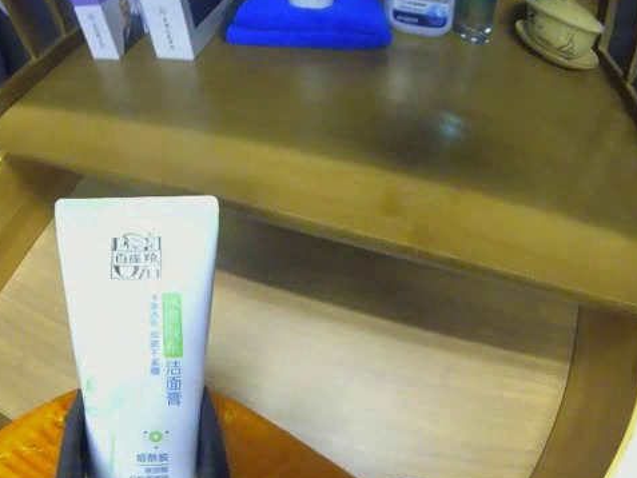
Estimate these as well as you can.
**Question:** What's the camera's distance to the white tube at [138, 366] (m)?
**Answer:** Roughly 0.100m.

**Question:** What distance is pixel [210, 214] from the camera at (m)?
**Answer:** Roughly 0.100m.

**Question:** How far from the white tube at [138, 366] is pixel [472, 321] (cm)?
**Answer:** Roughly 31.3cm.

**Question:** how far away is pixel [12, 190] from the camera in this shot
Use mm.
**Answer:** Roughly 314mm.

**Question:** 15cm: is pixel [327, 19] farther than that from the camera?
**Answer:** Yes.

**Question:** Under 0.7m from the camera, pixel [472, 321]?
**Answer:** Yes.

